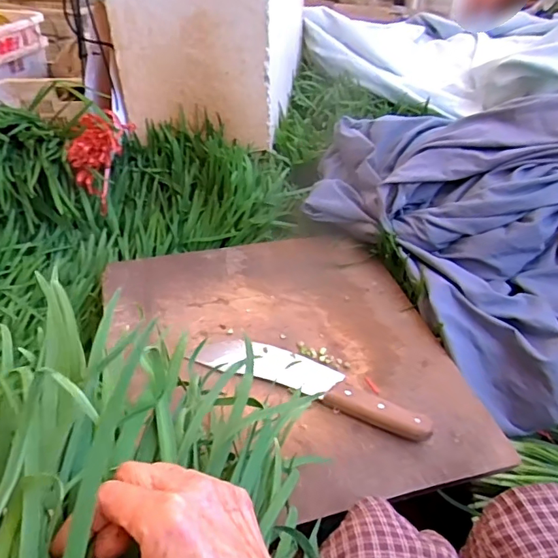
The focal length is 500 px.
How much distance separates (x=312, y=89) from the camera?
124.5cm

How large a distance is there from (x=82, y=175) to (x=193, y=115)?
217 millimetres

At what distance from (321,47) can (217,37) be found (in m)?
0.59

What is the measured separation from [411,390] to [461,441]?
0.267 feet

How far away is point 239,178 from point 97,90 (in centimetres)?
30.9

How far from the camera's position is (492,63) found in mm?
1059

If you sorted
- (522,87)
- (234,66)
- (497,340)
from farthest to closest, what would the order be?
(522,87)
(234,66)
(497,340)

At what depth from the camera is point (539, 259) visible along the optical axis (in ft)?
2.41

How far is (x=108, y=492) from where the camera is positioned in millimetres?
262

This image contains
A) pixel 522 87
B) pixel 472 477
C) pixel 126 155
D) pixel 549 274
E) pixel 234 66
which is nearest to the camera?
pixel 472 477

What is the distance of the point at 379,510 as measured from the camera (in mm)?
431

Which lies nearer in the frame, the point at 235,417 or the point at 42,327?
the point at 235,417

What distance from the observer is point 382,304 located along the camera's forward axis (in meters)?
0.71

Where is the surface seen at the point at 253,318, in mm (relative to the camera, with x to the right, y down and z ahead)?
(-34, 54, 672)

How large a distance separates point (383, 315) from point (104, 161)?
526mm

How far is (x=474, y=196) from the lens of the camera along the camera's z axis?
70.6cm

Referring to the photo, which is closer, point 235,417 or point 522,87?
point 235,417

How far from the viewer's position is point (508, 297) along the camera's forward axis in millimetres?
665

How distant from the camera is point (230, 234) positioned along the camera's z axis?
2.695 ft

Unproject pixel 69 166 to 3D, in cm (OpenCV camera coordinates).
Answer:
(-34.4, -18.4, 81.5)

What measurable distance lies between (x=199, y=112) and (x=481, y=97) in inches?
25.39

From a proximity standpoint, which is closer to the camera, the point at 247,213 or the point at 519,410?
the point at 519,410

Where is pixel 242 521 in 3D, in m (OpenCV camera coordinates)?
(-0.020, 0.132, 0.271)
